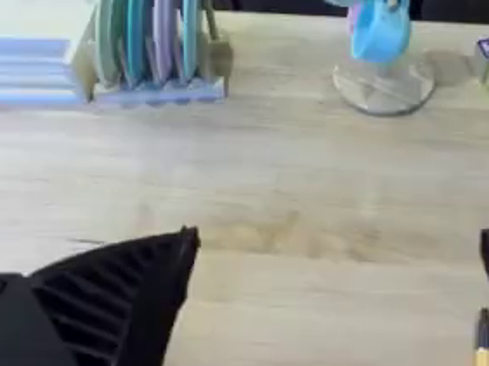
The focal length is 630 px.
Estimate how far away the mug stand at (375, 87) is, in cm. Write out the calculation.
Real span ≈ 9.7 cm
Endpoints: (338, 92), (434, 81)
Span in pixels = sqrt((434 - 338)^2 + (92 - 81)^2) = 97 px
Distance from the camera = focal length * real span / span in pixels = 630 * 9.7 / 97 = 63.0 cm
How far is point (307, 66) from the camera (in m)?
0.663
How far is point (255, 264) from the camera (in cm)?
51.3
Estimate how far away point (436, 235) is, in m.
0.530
